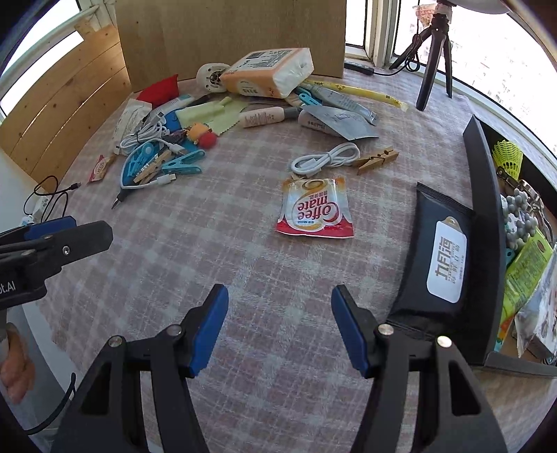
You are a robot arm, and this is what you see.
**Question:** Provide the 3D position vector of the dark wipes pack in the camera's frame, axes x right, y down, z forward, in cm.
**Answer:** (13.7, 2.2, 14.0)

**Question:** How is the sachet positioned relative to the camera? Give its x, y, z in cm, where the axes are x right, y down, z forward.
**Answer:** (3.1, -1.7, 18.1)

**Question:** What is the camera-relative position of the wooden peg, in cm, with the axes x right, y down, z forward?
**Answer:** (9.9, -7.2, 19.0)

